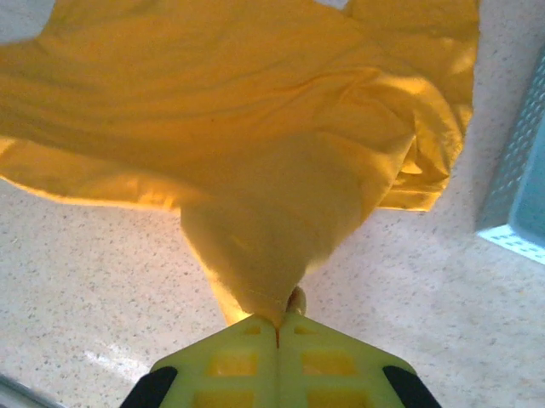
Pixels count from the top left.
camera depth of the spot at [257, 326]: 82 mm
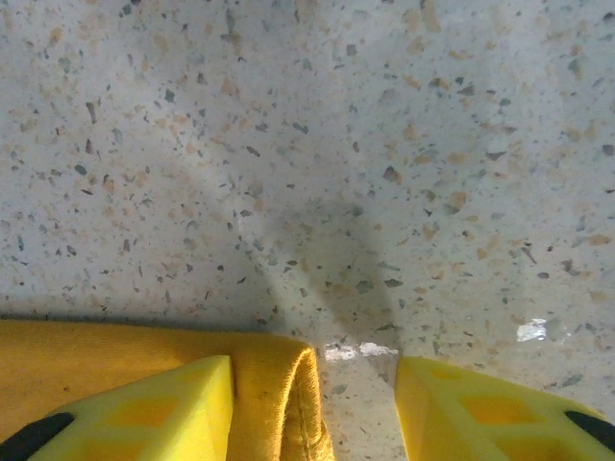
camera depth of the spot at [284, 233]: 88 mm
